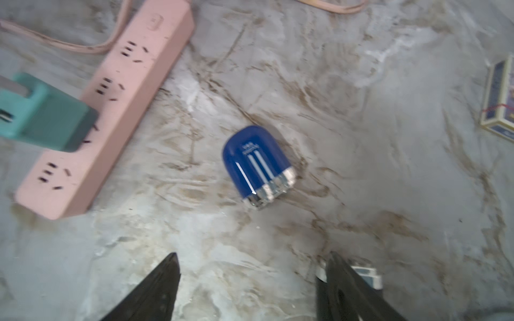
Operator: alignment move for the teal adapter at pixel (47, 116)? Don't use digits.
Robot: left: fifteen centimetres, then up: six centimetres
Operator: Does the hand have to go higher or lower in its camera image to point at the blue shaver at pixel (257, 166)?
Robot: up
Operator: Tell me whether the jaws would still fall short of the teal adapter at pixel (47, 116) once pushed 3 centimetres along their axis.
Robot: yes
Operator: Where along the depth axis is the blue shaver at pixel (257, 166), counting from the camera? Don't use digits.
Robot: sixteen centimetres
